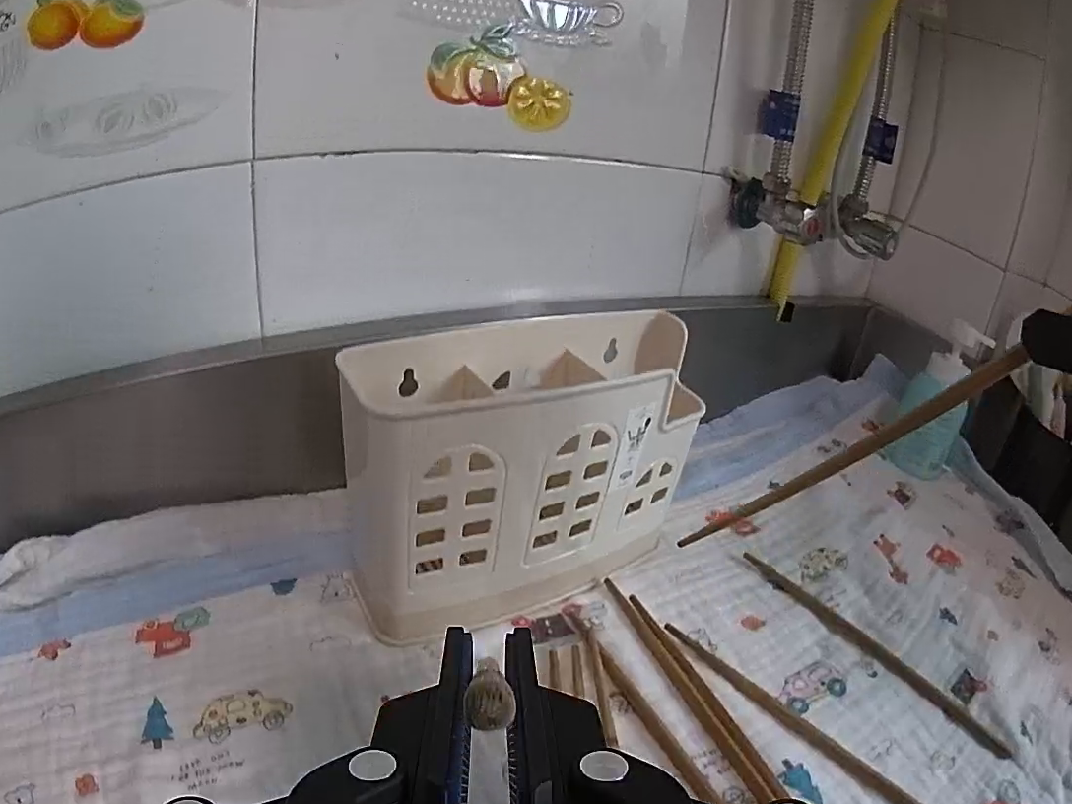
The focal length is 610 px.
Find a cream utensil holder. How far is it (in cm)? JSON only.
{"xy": [513, 486], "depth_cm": 27.2}
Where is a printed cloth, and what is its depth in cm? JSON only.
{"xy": [90, 742], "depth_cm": 23.0}
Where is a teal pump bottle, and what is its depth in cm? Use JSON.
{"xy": [923, 451], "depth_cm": 48.3}
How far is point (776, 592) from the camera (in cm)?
36.0
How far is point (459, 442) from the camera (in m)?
0.24
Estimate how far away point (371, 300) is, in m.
0.36
